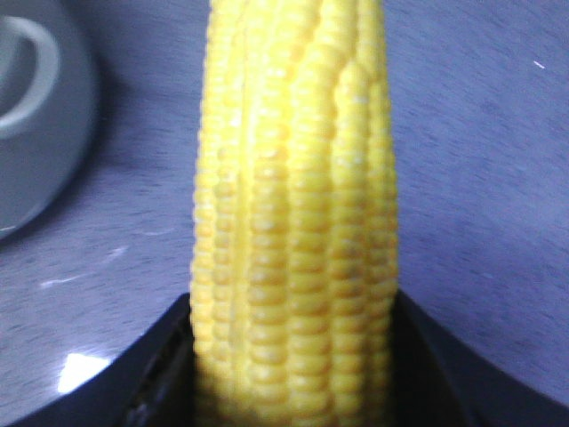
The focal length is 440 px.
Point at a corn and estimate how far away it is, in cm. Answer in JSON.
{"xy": [293, 286], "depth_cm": 8.2}
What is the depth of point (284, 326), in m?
0.081
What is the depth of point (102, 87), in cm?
36.7
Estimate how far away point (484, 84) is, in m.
0.357
